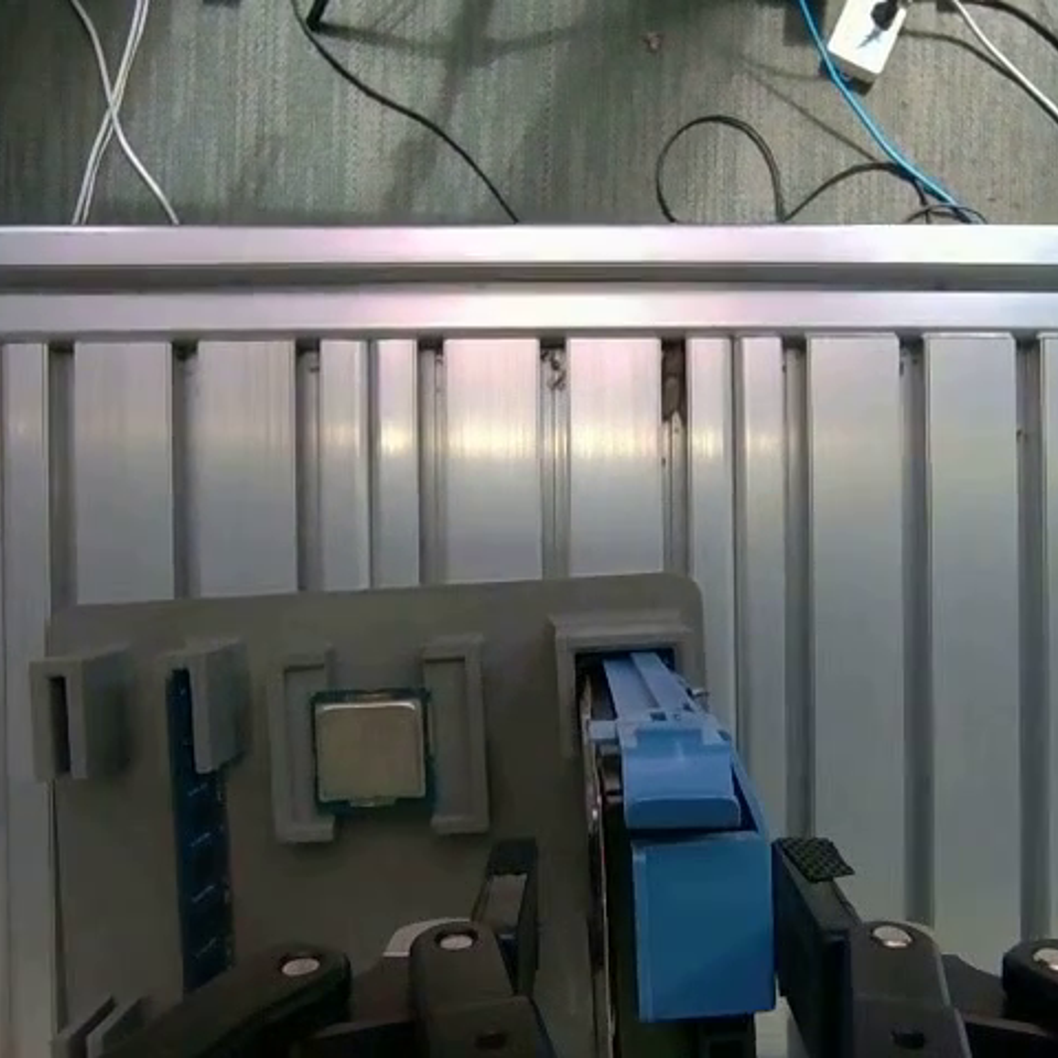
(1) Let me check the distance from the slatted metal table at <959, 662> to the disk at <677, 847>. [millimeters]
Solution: 198
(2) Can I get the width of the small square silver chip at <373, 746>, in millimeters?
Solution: 33
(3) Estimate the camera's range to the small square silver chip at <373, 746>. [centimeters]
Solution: 26.3
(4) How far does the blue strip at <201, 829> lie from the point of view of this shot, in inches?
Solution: 10.2
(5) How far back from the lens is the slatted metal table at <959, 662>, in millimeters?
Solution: 292
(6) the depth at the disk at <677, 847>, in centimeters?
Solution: 12.7
